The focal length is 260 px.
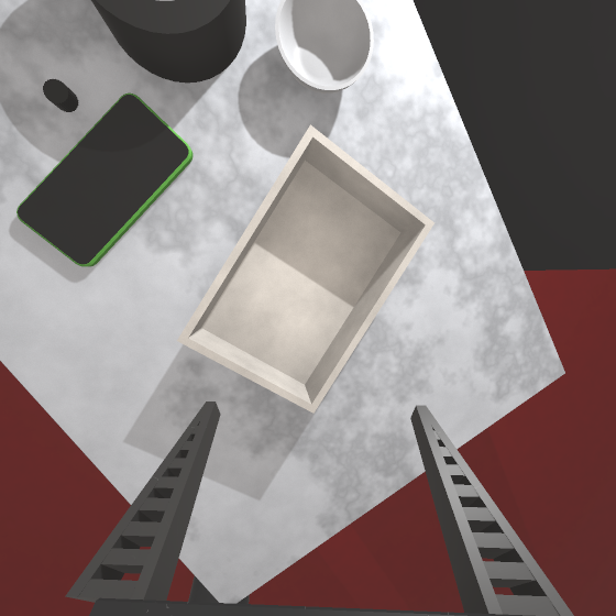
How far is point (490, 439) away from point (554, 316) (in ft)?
2.082

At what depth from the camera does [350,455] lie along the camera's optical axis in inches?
11.90

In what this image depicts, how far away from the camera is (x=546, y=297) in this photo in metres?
1.170

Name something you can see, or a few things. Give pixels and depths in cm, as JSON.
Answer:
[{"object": "bowl", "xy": [325, 42], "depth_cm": 24.1}, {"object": "phone", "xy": [106, 182], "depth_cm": 22.4}, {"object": "tray", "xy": [307, 274], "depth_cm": 26.6}, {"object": "cap", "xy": [61, 95], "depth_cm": 20.9}]

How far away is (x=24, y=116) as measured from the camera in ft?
0.709

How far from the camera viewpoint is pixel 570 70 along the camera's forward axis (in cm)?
38.9

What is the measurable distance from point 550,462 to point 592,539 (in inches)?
23.19

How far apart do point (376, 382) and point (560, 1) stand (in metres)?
0.576

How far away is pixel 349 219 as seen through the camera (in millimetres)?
266

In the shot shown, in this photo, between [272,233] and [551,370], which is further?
[551,370]

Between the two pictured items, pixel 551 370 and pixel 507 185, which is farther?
pixel 507 185

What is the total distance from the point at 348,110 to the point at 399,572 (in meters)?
1.773

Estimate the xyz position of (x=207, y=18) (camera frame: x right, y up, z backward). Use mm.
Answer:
(-72, 206, -187)

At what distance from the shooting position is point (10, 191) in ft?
0.725

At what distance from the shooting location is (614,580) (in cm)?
147.1

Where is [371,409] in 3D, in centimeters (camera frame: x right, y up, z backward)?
(7.2, -11.6, -29.9)

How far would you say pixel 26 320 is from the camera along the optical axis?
0.769 ft

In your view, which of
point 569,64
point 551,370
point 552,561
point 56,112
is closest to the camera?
point 56,112
